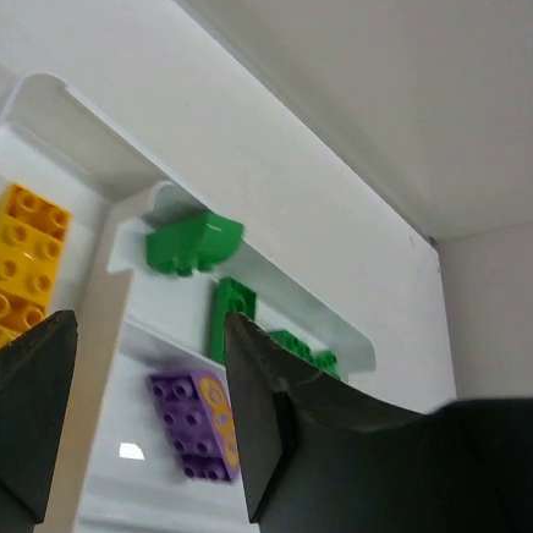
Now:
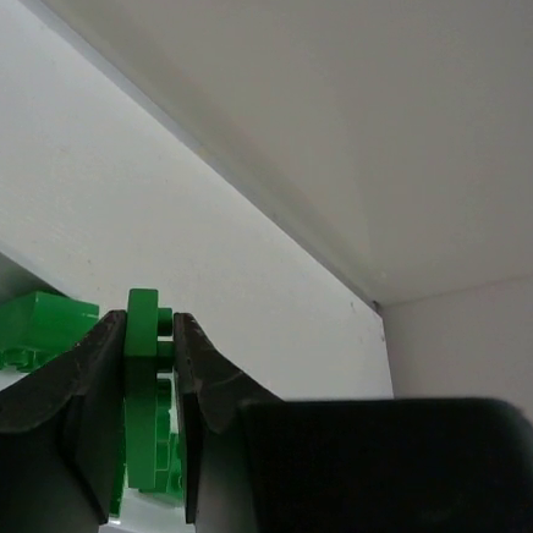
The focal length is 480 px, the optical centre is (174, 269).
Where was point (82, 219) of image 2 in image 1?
[204, 161]
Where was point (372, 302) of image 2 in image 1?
[428, 237]
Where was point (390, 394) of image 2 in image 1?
[443, 321]
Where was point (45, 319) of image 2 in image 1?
[212, 233]
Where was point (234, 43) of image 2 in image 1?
[324, 1]
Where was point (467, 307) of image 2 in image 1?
[522, 241]
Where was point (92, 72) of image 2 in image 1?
[202, 34]
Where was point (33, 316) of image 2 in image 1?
[204, 231]
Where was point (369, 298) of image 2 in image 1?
[426, 234]
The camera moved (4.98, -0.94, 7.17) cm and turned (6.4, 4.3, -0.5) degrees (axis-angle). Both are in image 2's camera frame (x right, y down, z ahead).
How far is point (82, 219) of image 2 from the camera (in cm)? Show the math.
Same point in image 1: (204, 161)
Lens distortion: small
Without the rotation = (204, 161) rotated by (-6.4, -4.3, 0.5) degrees = (168, 216)
Parallax in x = 168 - 82 = 86 px
Pixels from centre = 168 - 174 = -6 px
Depth = (focal length * move right - pixels from centre * move ahead) / parallax = (480 * 4.98 - (-6) * 7.17) / 86 = (2390.4 - (-43.02)) / 86 = 2433.42 / 86 = 28.3 cm
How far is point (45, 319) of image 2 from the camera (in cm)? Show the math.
Same point in image 1: (212, 233)
Lens distortion: small
Without the rotation = (212, 233) rotated by (-6.4, -4.3, 0.5) degrees = (176, 287)
Parallax in x = 176 - 45 = 131 px
Pixels from centre = 176 - 174 = 2 px
Depth = (focal length * move right - pixels from centre * move ahead) / parallax = (480 * 4.98 - 2 * 7.17) / 131 = (2390.4 - 14.34) / 131 = 2376.06 / 131 = 18.1 cm
